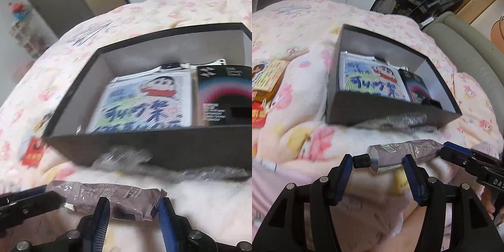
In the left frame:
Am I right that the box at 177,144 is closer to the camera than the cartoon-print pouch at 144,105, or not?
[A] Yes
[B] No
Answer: [A]
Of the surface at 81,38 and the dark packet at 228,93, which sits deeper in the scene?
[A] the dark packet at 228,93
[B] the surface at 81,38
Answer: [B]
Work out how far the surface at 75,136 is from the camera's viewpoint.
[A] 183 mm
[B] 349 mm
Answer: [A]
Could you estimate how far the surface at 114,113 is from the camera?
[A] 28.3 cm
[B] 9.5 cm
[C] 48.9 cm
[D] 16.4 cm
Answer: [A]
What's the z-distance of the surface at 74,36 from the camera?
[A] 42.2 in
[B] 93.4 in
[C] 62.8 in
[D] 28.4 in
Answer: [A]
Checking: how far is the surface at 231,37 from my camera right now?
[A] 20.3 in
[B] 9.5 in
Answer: [B]
